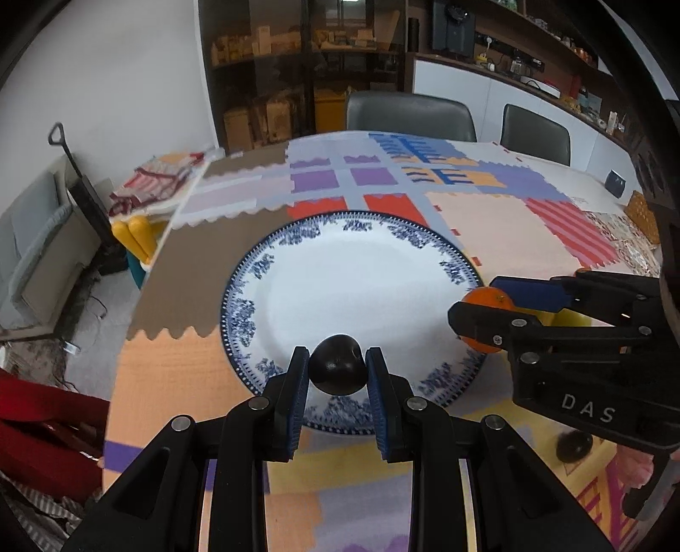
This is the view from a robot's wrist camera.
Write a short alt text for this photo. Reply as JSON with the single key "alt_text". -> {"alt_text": "Black gripper jaws hold a dark round object over a blue-and-white plate on a colourful patterned tablecloth."}
The point at (x=160, y=363) from the orange located at (x=488, y=297), distance? A rough figure will do. -> roughly 24 cm
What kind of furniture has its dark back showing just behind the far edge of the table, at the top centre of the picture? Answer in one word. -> Chair
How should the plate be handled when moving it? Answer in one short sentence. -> Hold it securely by the rim, keep it level and set it down gently so it doesn't chip.
Is it the case that the orange located at (x=488, y=297) is closer to the camera than the dark round fruit located at (x=338, y=369)? (Y/N) -> N
